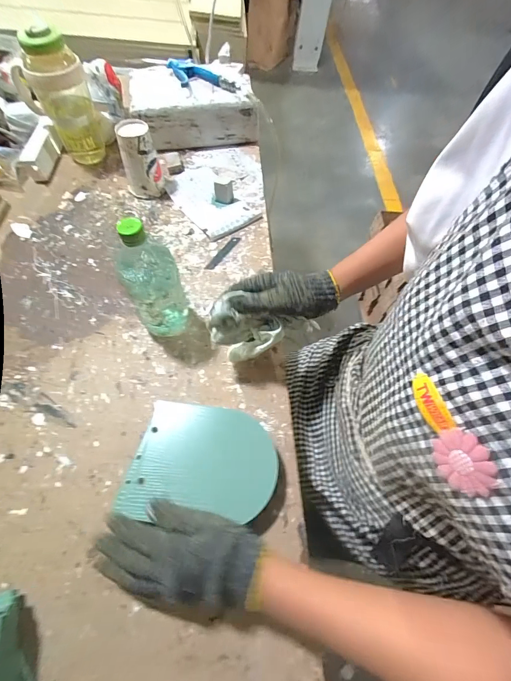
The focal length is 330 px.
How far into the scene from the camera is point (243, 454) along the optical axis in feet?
1.483

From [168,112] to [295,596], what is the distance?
0.915m

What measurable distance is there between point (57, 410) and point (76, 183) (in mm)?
558

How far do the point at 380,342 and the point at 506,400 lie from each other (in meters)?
0.140

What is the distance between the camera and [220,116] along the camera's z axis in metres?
0.776

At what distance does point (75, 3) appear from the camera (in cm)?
164.3

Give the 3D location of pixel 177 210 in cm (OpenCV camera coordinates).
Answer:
(-17.1, -28.4, 71.1)

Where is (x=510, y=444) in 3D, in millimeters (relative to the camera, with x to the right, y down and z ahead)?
(139, 57, 180)

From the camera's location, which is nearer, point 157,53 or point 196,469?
point 196,469

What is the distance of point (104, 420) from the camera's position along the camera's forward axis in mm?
489

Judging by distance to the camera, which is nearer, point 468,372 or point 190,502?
point 468,372

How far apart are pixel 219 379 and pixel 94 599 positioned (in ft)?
0.996

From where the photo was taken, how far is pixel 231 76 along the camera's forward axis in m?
0.796

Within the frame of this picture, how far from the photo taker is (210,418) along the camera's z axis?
0.462 m

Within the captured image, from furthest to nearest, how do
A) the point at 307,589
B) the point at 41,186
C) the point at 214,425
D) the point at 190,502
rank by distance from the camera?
1. the point at 41,186
2. the point at 214,425
3. the point at 190,502
4. the point at 307,589

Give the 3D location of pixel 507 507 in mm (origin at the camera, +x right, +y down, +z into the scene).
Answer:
(141, 94, 185)

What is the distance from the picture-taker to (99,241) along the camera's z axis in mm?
670

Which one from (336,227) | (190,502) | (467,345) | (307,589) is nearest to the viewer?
(467,345)

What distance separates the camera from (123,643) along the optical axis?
37.0 cm

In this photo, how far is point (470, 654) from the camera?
252mm

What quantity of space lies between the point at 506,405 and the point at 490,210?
0.387 ft

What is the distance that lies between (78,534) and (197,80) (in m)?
0.963

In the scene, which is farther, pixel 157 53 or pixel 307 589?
pixel 157 53
